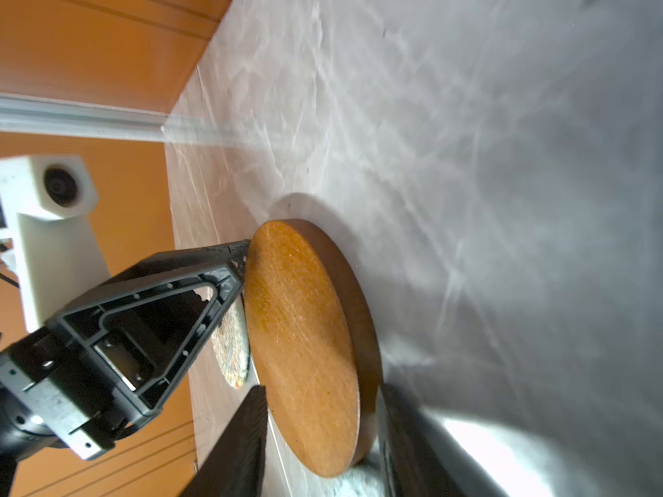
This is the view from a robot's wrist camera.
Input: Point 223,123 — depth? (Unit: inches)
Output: Roughly 8.2 in.
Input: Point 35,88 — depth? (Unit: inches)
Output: Roughly 14.8 in.
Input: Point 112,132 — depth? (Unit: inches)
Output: Roughly 19.5 in.
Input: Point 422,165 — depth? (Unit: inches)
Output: Roughly 3.0 in.
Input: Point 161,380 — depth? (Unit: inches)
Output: Roughly 5.6 in.
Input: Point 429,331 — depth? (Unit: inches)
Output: Roughly 3.2 in.
